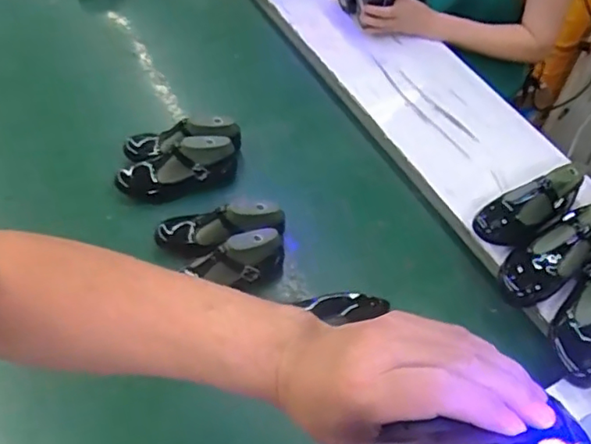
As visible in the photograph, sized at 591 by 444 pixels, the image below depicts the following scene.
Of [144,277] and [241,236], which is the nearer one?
[144,277]

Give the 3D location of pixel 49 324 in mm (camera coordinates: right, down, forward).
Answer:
(-153, 63, 365)

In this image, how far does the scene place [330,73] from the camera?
1118 mm

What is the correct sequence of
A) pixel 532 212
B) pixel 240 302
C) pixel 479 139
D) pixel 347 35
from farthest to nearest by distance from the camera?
1. pixel 347 35
2. pixel 479 139
3. pixel 532 212
4. pixel 240 302

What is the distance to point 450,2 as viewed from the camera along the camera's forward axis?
1.238m

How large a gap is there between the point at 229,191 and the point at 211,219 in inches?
4.05

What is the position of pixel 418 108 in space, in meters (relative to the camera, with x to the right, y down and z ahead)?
(0.227, -0.209, 1.076)

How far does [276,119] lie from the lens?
108.2 centimetres

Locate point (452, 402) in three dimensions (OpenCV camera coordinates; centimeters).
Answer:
(7.8, 8.9, 29.0)

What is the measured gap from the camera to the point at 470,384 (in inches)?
11.57

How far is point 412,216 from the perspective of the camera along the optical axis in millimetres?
950

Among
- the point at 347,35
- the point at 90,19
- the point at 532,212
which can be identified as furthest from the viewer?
the point at 90,19

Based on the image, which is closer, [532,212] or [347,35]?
[532,212]

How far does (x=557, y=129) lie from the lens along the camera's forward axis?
1808 millimetres

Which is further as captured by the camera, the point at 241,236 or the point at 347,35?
the point at 347,35

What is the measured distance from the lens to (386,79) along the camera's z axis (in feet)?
3.608

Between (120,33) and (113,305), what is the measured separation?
1.048 meters

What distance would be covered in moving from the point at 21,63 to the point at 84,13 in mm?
206

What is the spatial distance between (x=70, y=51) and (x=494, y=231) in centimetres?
97.2

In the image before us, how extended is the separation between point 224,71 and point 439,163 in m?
0.593

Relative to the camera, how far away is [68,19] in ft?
4.435

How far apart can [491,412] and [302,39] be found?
40.56 inches

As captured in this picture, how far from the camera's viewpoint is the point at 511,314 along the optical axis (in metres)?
0.857
